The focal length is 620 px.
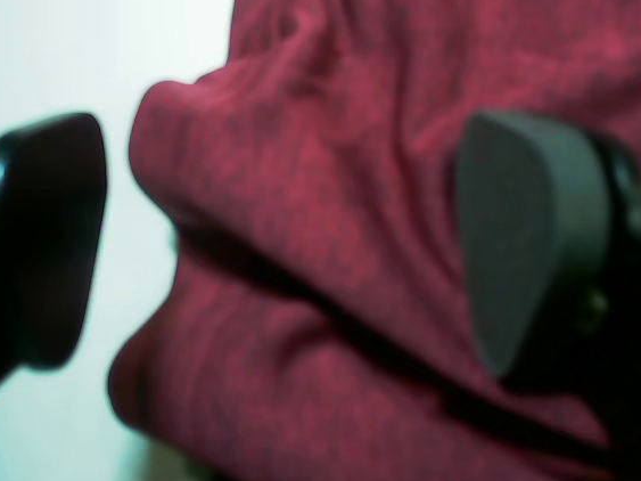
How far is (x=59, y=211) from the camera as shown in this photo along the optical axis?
8.7 cm

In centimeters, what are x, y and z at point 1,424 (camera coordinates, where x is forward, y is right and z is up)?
(14.8, -7.7, -4.4)

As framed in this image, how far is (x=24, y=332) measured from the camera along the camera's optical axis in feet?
0.268

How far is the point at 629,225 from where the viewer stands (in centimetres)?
7.5

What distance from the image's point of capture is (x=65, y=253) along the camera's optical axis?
0.090m

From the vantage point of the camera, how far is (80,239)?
0.309 feet

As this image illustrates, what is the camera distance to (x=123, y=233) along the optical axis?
0.148m

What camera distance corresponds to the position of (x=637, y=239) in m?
0.074

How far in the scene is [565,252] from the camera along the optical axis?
0.074 meters

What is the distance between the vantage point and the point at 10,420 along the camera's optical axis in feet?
0.484
